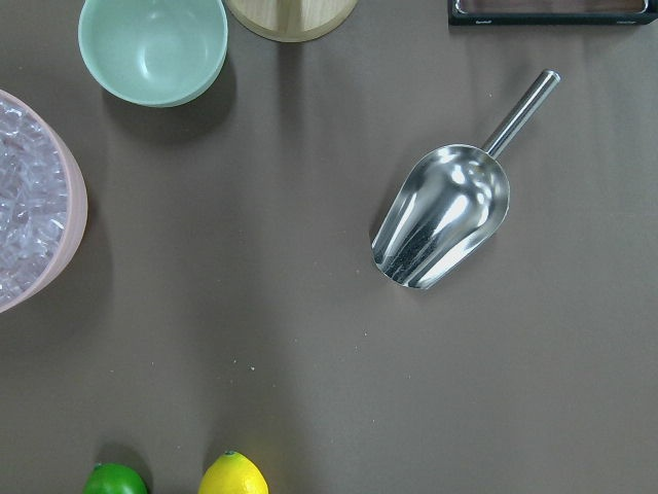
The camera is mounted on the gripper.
Prompt: Camera distance of the shiny metal scoop located at (442, 221)?
Response: 45.7 centimeters

Prompt: What's the range from the camera to the point at (428, 429)?
Response: 47.7 centimeters

Prompt: Distance of the point at (520, 399) from the lens?
Response: 47.8 centimeters

Prompt: what depth is the point at (565, 262) at
Response: 48.1 centimeters

Prompt: Q: distance between the shiny metal scoop located at (442, 221) and the point at (565, 262)?
Response: 13.9 centimeters

Prompt: Give an estimate of the distance between the point at (459, 306) and the point at (608, 250).
Response: 16.2 centimeters

Prompt: The point at (608, 250) — depth?
Response: 48.2 centimeters

